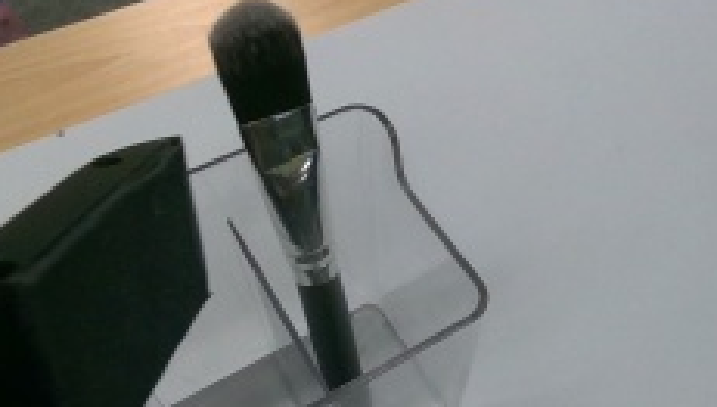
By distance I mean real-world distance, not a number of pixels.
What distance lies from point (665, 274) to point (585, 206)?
0.04 meters

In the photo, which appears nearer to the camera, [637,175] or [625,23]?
[637,175]

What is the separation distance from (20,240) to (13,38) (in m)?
1.44

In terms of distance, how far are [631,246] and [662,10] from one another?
0.16 metres

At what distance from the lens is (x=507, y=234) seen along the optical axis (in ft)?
0.88

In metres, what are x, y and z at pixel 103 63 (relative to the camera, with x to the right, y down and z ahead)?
(-0.130, -0.072, 0.371)

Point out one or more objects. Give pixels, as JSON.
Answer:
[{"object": "clear plastic divided holder", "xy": [405, 380]}]

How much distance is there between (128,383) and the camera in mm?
82

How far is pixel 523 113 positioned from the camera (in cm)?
30.9

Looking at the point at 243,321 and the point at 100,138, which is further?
the point at 100,138

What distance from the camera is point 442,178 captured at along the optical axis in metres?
0.29

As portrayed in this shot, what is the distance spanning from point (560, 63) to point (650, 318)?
143 mm

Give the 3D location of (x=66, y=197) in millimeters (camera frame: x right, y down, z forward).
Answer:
(-33, -1, 82)

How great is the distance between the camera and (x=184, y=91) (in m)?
0.33

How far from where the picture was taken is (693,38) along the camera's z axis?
0.34 metres

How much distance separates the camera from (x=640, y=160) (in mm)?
288

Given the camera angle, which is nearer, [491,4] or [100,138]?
[100,138]

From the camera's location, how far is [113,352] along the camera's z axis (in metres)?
0.08
